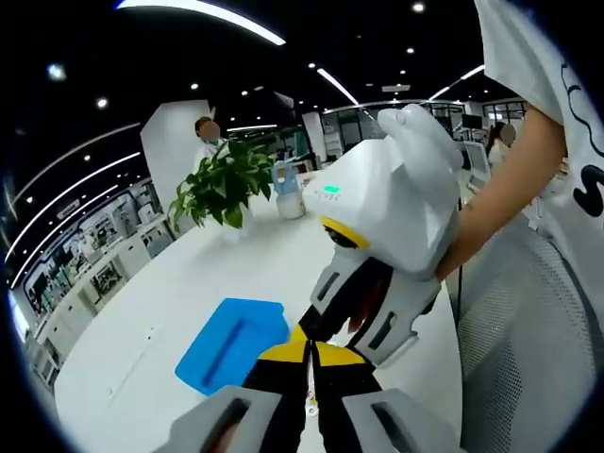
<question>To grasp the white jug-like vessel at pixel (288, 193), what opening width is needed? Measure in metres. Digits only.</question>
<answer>0.087</answer>
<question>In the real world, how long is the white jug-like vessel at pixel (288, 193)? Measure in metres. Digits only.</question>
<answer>0.214</answer>
